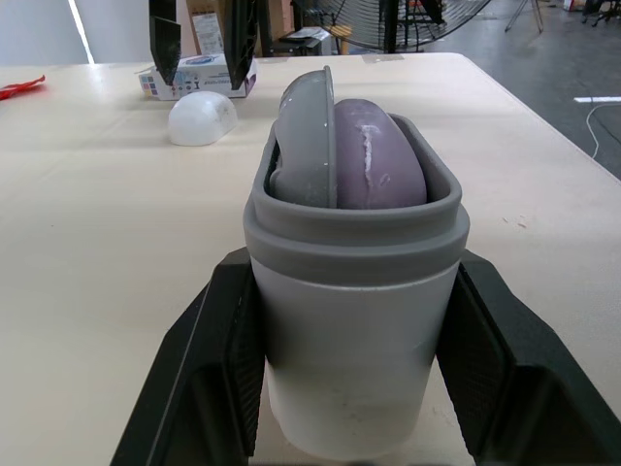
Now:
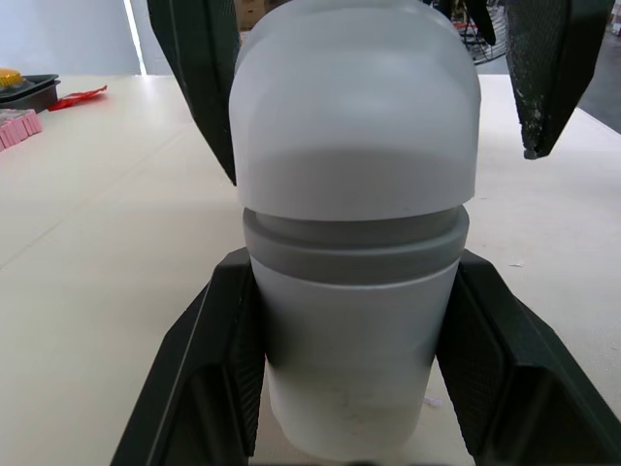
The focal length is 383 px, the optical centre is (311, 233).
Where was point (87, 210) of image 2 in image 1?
[22, 199]
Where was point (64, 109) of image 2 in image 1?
[1, 101]
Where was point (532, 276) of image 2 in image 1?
hidden
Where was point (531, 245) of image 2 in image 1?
hidden
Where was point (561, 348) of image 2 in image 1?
on the gripper
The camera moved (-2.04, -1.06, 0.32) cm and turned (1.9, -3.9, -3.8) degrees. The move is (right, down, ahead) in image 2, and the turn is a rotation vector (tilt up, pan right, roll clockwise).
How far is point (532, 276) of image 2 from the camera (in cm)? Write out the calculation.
Same point in image 1: hidden, so can't triangulate
Estimated depth ≈ 19.4 cm
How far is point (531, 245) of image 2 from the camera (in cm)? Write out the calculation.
Same point in image 1: hidden, so can't triangulate
Estimated depth ≈ 21.8 cm
